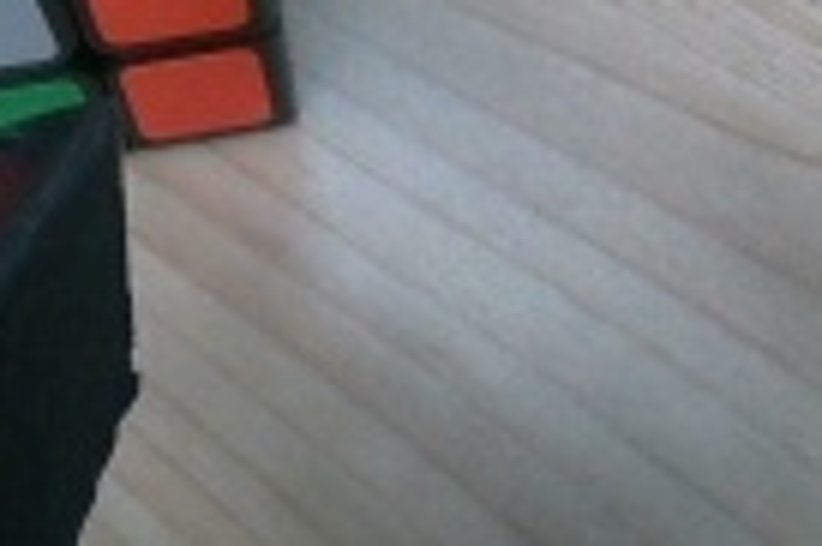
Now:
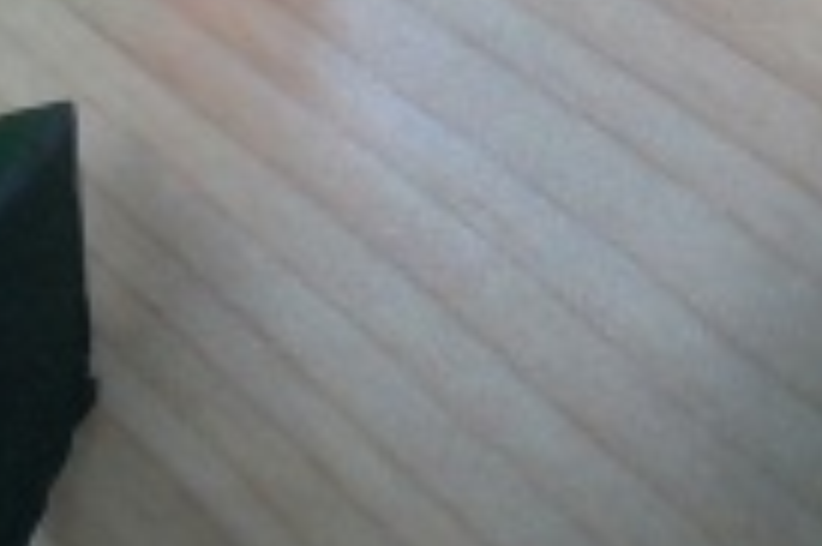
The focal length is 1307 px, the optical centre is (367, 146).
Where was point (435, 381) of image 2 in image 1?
[407, 509]
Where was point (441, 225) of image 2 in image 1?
[407, 372]
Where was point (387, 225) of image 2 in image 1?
[361, 374]
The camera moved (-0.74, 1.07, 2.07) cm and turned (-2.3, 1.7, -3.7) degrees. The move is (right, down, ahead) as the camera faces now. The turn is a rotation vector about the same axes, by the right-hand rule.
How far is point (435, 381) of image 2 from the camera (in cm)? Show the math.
Match in image 1: (407, 509)
Lens distortion: small
Without the rotation = (407, 509) rotated by (2.3, -1.7, 3.7) degrees = (346, 454)
Parallax in x = 346 - 435 = -89 px
Pixels from centre = 346 - 367 = -21 px
Depth = (focal length · move right - pixels from centre · move ahead) / parallax = (1307 · (-0.74) - (-21) · 2.07) / (-89) = (-967.18 - (-43.47)) / (-89) = -923.71 / (-89) = 10.4 cm
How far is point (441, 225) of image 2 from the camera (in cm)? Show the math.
Match in image 1: (407, 372)
Lens distortion: small
Without the rotation = (407, 372) rotated by (2.3, -1.7, 3.7) degrees = (355, 319)
Parallax in y = 319 - 225 = 94 px
Pixels from centre = 319 - 146 = 173 px
Depth = (focal length · move down - pixels from centre · move ahead) / parallax = (1307 · 1.07 - 173 · 2.07) / 94 = (1398.49 - 358.11) / 94 = 1040.38 / 94 = 11.1 cm
